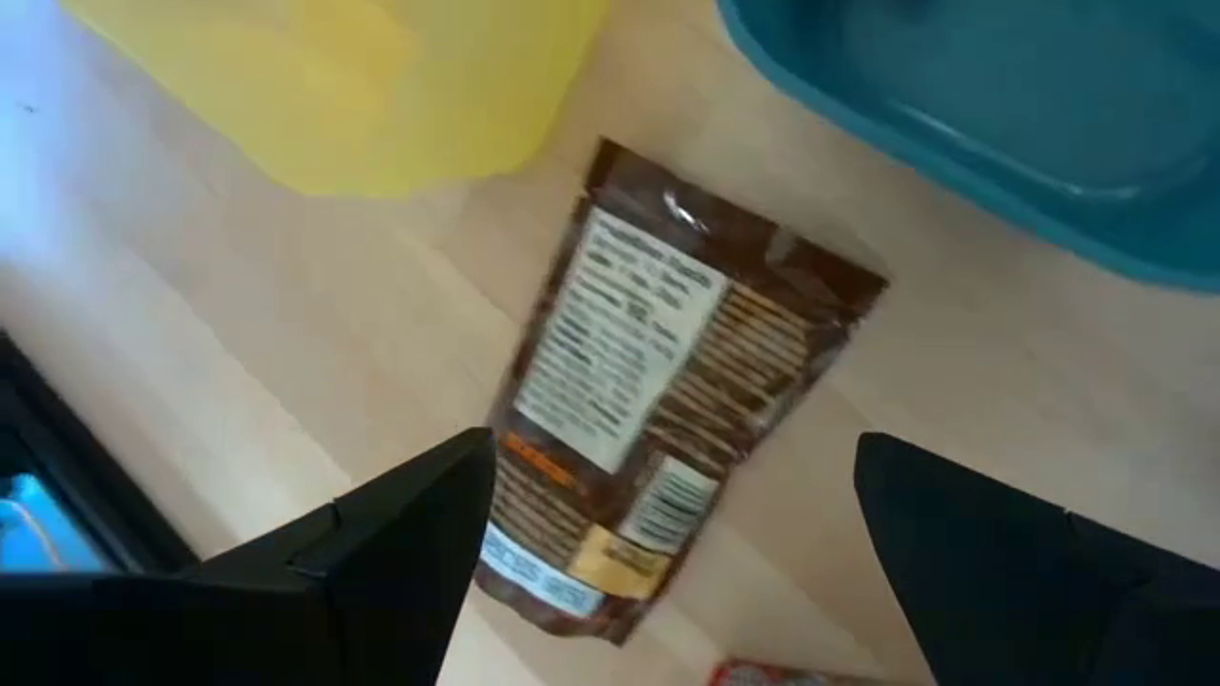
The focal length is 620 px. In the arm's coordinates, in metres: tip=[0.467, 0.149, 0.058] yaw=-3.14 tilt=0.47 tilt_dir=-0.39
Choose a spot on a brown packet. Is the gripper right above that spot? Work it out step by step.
Brown packet: at (656, 399)
Spot straight below the gripper: (749, 387)
Error right in the picture ≈ -0.025 m
Error up in the picture ≈ -0.004 m
Picture right, in the arm's axes = (cos(yaw), sin(yaw)) = (cos(-3.14), sin(-3.14)) = (-1.000, -0.002)
Picture up, in the arm's axes = (-sin(yaw), cos(yaw)) = (0.002, -1.000)
Move = error right * picture right + error up * picture up = -0.025 * (-1.000, -0.002) + (-0.004) * (0.002, -1.000) = (0.025, 0.004) m
New position = tip + move = (0.467, 0.149) + (0.025, 0.004) = (0.492, 0.153) m
Length of the move = sqrt(0.025^2 + 0.004^2) = 0.025 m
Lined up (within 0.02 m)? 0.025 >= 0.02, so no
